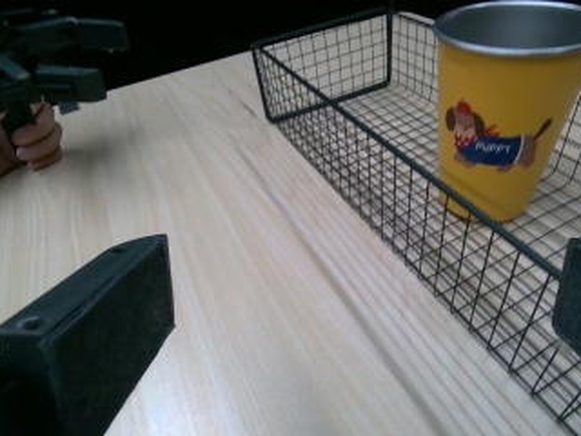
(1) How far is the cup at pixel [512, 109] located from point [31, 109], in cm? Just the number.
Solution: 37.7
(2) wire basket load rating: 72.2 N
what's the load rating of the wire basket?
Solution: 72.2 N
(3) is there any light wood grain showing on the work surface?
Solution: Yes, there is.
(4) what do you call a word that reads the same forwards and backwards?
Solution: It's called a palindrome.
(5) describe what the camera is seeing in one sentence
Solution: A yellow cup with a cartoon dog on it stands in a black wire basket on a light wood-grain surface, with dark gripper parts at the edges and a hand holding a black device in the background.
